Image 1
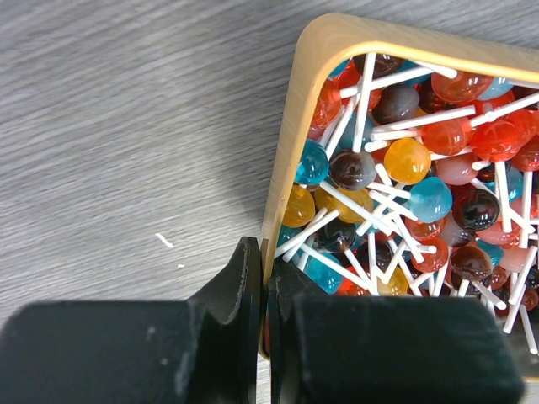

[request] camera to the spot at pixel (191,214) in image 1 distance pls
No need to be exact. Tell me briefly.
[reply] 16 centimeters.
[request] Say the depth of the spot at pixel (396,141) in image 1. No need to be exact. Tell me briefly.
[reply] 12 centimeters from the camera.
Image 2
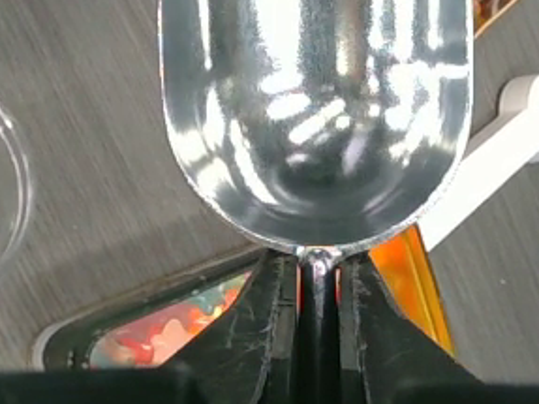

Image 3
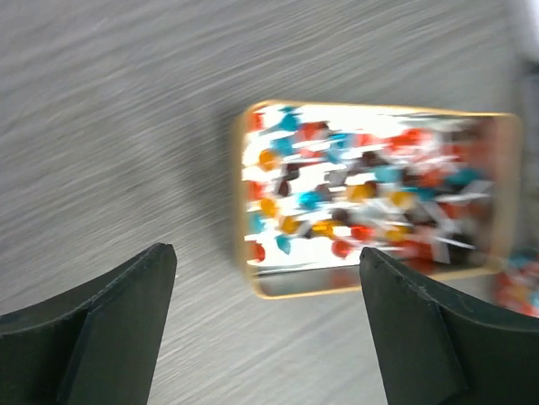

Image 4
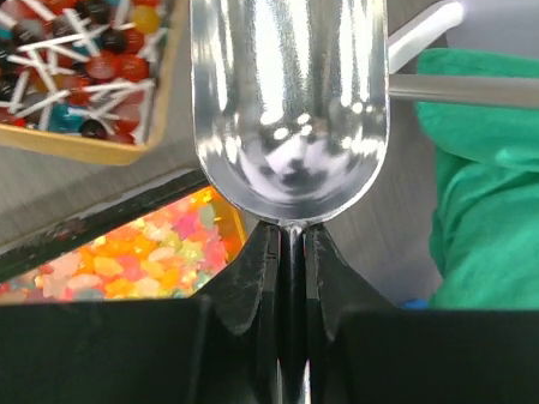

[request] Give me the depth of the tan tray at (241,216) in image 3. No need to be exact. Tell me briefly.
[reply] 25 centimeters or so.
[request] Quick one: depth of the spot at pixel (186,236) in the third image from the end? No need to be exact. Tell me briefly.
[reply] Close to 34 centimeters.
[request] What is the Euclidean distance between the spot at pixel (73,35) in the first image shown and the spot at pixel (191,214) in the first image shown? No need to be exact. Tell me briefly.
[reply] Close to 9 centimeters.
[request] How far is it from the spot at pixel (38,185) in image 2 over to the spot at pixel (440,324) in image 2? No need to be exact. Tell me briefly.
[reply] Around 19 centimeters.
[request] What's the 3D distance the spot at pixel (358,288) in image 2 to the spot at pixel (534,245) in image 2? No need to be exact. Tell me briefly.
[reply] I get 40 centimeters.
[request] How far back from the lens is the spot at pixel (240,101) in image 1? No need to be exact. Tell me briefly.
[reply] It's 14 centimeters away.
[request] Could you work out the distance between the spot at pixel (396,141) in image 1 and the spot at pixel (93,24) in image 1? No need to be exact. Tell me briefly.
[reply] Straight line: 12 centimeters.
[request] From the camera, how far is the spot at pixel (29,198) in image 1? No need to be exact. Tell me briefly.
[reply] It's about 15 centimeters away.
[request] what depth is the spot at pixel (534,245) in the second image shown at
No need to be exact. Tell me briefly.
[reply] Approximately 48 centimeters.
